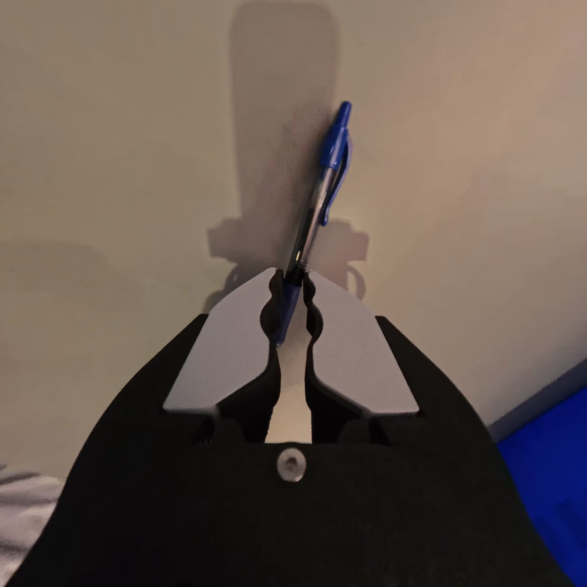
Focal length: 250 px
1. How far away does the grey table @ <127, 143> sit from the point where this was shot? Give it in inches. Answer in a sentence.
From the look of it, the grey table @ <127, 143> is 5.1 inches from the camera.
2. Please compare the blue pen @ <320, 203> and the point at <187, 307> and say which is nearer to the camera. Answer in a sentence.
Of the blue pen @ <320, 203> and the point at <187, 307>, the camera is closer to the blue pen @ <320, 203>.
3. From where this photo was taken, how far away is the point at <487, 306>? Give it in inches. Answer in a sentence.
From the viewpoint of this photo, the point at <487, 306> is 6.5 inches away.
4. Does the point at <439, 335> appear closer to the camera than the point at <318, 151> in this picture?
No
